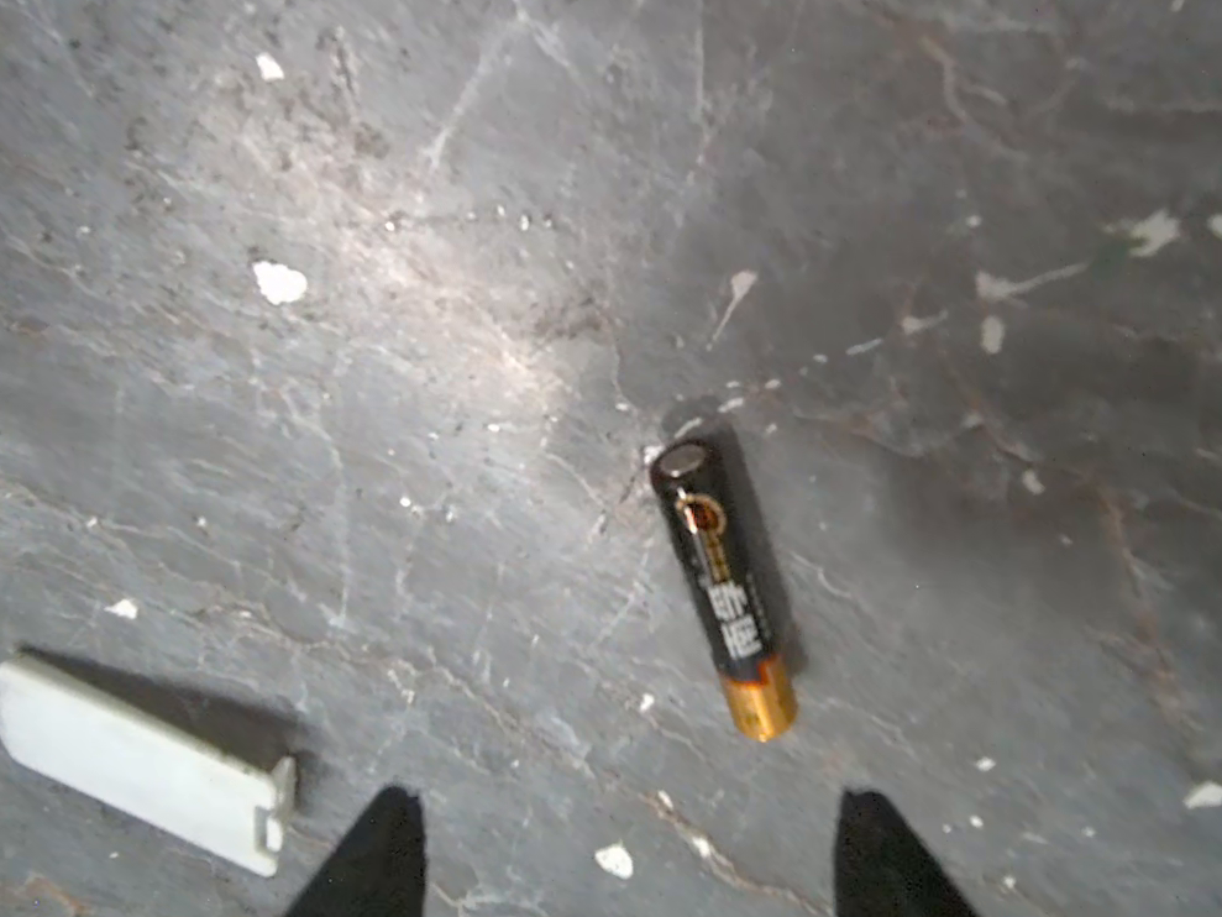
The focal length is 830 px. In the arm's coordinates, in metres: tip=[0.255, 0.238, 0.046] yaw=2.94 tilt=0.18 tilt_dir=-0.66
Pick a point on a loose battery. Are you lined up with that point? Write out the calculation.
Loose battery: pixel (725, 588)
Going straight down, the gripper lands at: (664, 603)
Error right in the image ~ 0.010 m
Error up in the image ~ 0.011 m
Image right, in the arm's axes = (cos(yaw), sin(yaw)) = (cos(2.94), sin(2.94)) = (-0.980, 0.200)
Image up, in the arm's axes = (-sin(yaw), cos(yaw)) = (-0.200, -0.980)
Move = error right * image right + error up * image up = 0.010 * (-0.980, 0.200) + 0.011 * (-0.200, -0.980) = (-0.012, -0.009) m
New position = tip + move = (0.255, 0.238) + (-0.012, -0.009) = (0.243, 0.229) m
Distance to move = sqrt((-0.012)**2 + (-0.009)**2) = 0.015 m
Lined up (within 0.02 m)? 0.015 < 0.02, so yes
